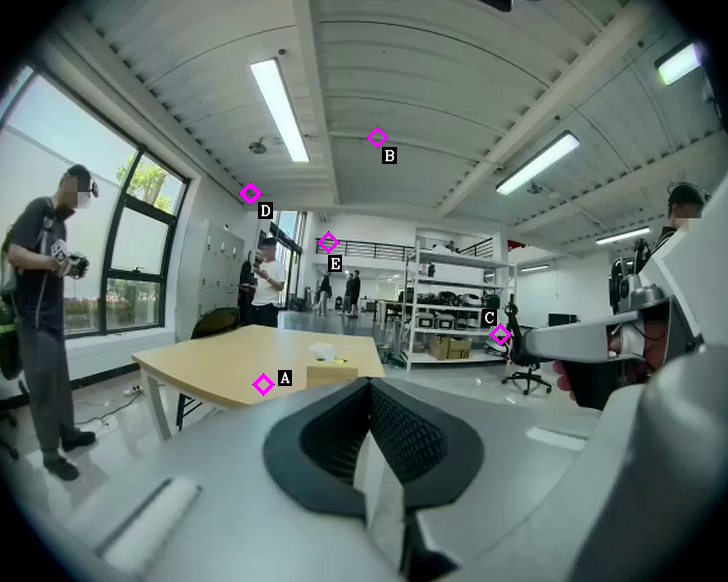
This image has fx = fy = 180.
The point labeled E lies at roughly 5.35 metres from the camera.
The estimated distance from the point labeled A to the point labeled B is 2.34 metres.
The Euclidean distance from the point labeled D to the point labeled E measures 2.76 metres.
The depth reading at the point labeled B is 1.63 metres.
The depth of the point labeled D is 2.83 metres.
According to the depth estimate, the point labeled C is 2.68 metres from the camera.
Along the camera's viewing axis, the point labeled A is 0.50 metres out.
